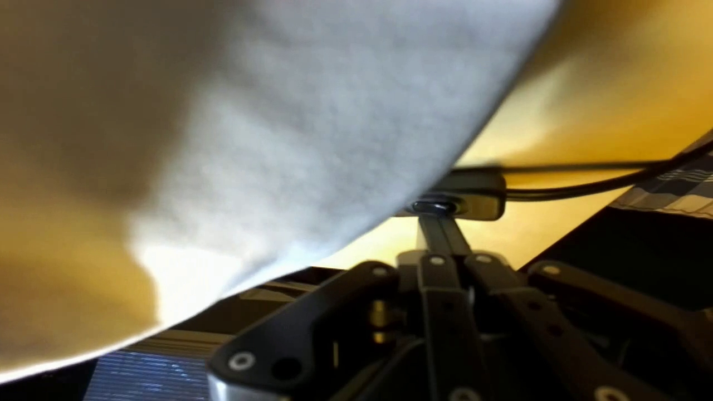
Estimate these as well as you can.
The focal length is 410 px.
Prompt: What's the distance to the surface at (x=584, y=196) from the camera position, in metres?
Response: approx. 0.20 metres

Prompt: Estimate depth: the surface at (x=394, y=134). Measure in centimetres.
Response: approx. 7 centimetres

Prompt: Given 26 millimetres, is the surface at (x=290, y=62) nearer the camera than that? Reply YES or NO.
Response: NO

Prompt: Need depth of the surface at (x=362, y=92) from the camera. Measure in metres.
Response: approx. 0.07 metres

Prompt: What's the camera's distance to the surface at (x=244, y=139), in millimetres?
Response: approx. 65 millimetres

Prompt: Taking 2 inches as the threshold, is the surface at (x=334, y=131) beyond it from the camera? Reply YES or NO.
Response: YES

